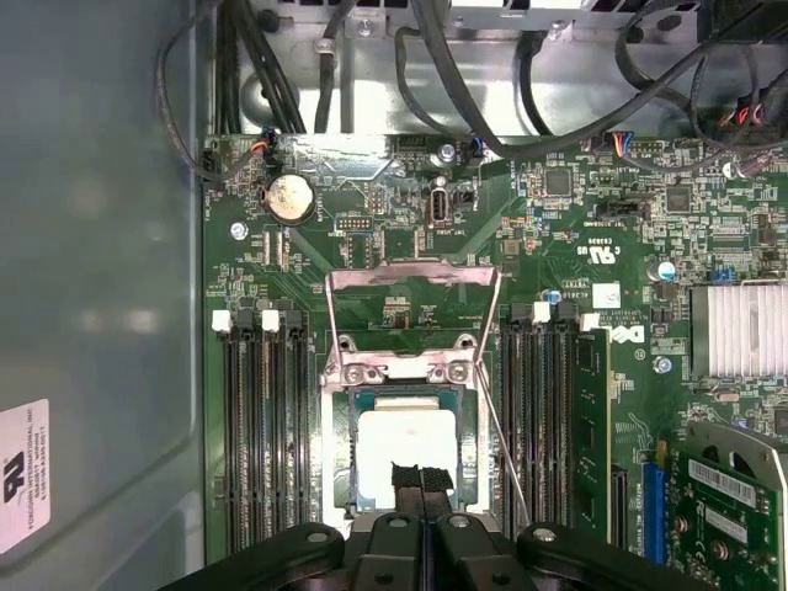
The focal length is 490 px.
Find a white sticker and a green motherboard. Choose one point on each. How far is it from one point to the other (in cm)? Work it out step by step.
White sticker: pixel (22, 424), depth: about 10.9 cm
Green motherboard: pixel (523, 302), depth: about 22.7 cm
Offset across the image: about 14.8 cm
Depth offset = 22.7 - 10.9 = 11.8 cm
Distance = sqrt(offset across the image^2 + depth offset^2) = sqrt(14.8^2 + 11.8^2) = 18.9 cm
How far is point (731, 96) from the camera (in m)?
0.245
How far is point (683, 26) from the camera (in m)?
0.245
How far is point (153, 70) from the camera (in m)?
0.177
